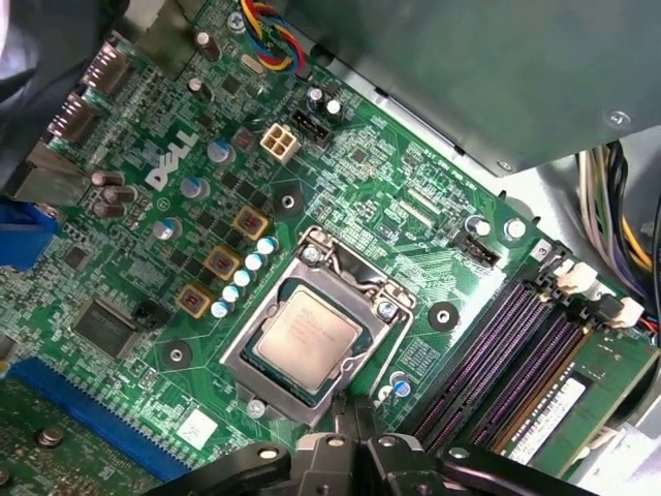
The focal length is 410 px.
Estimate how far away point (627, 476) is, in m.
0.179
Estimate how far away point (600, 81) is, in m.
0.085
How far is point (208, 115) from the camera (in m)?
0.159
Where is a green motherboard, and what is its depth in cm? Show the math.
Location: (373, 188)
Edge pixels: (131, 425), (366, 99)
Size in pixels = √((366 - 131)² + (425 - 99)²) = 402 px
Physical size ≈ 16.1 cm
Distance from the camera = focal length · physical size / size in pixels = 410 · 16.1 / 402 = 16.4 cm
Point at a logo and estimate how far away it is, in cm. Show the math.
Location: (168, 164)
Edge pixels: (153, 186), (188, 135)
Size in pixels = √((188 - 153)² + (186 - 135)²) = 62 px
Physical size ≈ 2.4 cm
Distance from the camera = focal length · physical size / size in pixels = 410 · 2.4 / 62 = 15.9 cm
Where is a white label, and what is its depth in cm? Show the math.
Location: (198, 428)
Edge pixels: (188, 441), (206, 416)
Size in pixels = √((206 - 188)² + (441 - 416)²) = 31 px
Physical size ≈ 1.3 cm
Distance from the camera = focal length · physical size / size in pixels = 410 · 1.3 / 31 = 17.2 cm
